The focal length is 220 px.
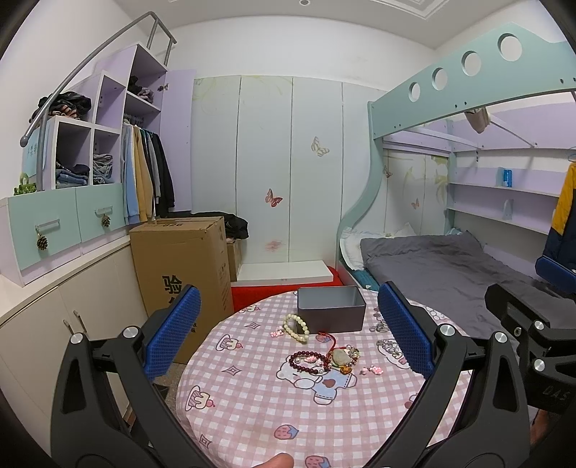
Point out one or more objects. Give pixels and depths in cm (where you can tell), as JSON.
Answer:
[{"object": "red-cord stone pendant", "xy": [340, 356]}, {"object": "cream bead bracelet", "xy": [296, 327]}, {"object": "pink checked cloth", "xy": [288, 406], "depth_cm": 24.2}, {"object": "open grey box", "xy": [331, 309], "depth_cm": 41.5}, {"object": "grey blanket", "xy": [449, 266], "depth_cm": 111.5}, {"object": "dark red bead bracelet", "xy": [309, 362]}]

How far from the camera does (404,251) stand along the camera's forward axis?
1387mm

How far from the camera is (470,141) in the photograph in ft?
4.115

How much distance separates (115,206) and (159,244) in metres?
0.353

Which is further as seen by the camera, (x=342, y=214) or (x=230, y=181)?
(x=342, y=214)

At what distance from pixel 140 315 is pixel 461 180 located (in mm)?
2607

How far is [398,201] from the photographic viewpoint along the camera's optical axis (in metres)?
1.713

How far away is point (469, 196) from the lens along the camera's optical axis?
148.9 cm

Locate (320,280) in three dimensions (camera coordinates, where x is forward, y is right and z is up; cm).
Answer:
(143.1, 20.5, -38.9)

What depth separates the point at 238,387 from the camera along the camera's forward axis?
27.7 cm

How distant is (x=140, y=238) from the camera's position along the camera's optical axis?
0.878 m

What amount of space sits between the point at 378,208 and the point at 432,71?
3.794ft

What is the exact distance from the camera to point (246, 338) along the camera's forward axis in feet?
1.336

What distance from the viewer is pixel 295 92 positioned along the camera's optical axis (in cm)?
149.7

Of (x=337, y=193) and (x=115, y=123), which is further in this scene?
(x=337, y=193)

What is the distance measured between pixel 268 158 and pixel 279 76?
0.685m

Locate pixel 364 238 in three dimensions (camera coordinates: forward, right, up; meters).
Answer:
(1.536, 0.540, -0.120)

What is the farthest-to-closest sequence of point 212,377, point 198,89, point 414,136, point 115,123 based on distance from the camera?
1. point 414,136
2. point 198,89
3. point 115,123
4. point 212,377
